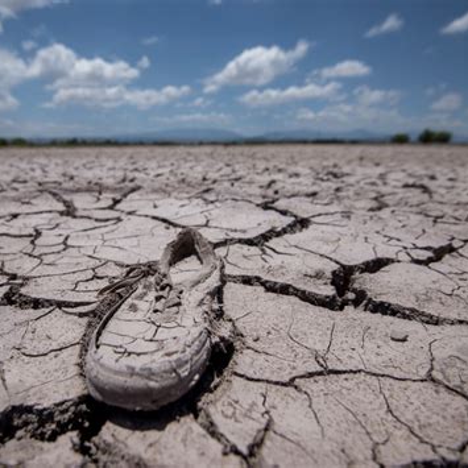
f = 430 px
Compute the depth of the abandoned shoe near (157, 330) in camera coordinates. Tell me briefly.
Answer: The camera is 43.2 cm from the abandoned shoe near (157, 330).
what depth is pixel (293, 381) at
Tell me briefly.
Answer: Depth: 42.0 cm.
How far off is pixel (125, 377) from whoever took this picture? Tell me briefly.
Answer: Estimated at 40.7 cm.
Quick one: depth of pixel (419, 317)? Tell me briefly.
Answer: Close to 45.9 cm.
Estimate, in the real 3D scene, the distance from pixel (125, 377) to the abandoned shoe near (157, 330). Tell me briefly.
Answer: Somewhere around 5.5 cm.
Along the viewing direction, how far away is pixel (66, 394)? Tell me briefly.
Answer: 41.3 cm from the camera.
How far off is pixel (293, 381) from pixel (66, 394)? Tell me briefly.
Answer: Around 22.3 cm.
